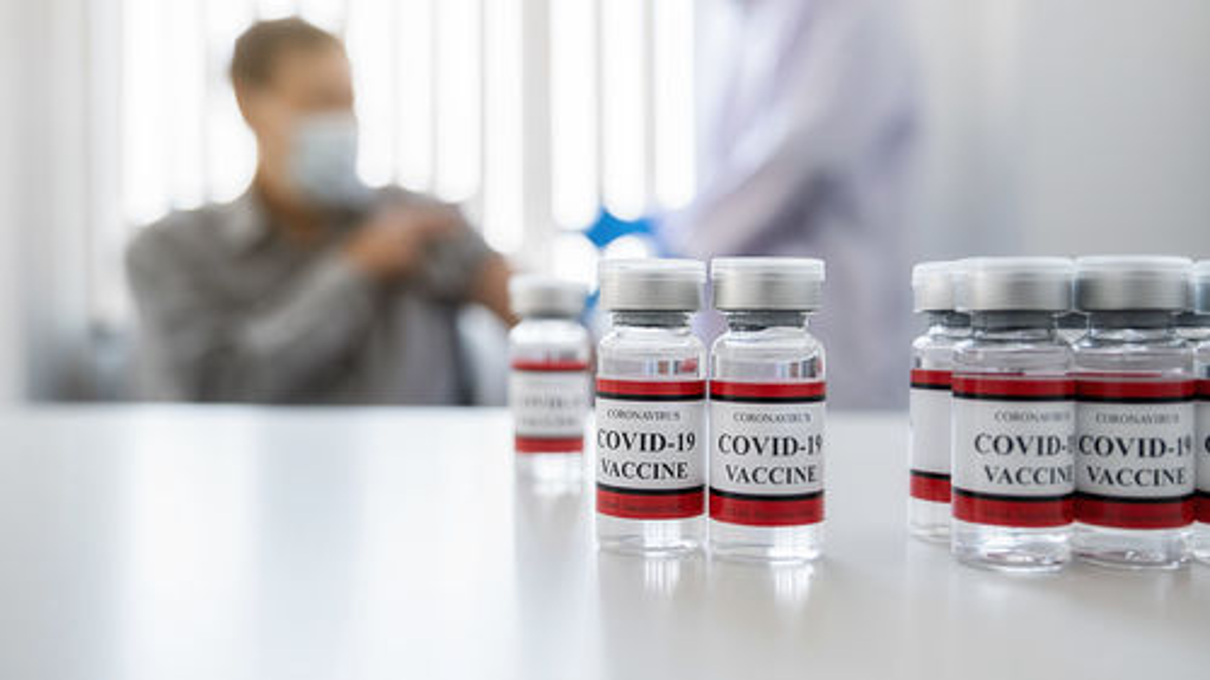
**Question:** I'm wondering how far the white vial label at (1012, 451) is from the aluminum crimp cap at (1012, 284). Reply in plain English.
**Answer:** Straight-line distance, the aluminum crimp cap at (1012, 284) to the white vial label at (1012, 451): 29 mm.

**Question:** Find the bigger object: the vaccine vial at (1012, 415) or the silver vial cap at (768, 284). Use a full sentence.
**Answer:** Between the silver vial cap at (768, 284) and the vaccine vial at (1012, 415), the bigger item is the vaccine vial.

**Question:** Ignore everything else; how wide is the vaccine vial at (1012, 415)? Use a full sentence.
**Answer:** A gripper closing on the vaccine vial at (1012, 415) needs an opening of about 21 mm.

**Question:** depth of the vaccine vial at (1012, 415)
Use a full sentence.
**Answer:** Looking through the camera, the vaccine vial at (1012, 415) is about 248 mm away.

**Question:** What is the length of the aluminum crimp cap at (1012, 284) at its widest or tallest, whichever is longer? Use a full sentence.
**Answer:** The span of the aluminum crimp cap at (1012, 284) along its longest direction is 20 mm.

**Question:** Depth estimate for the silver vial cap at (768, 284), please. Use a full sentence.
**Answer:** As far as I can tell, the silver vial cap at (768, 284) is 256 mm from the camera.

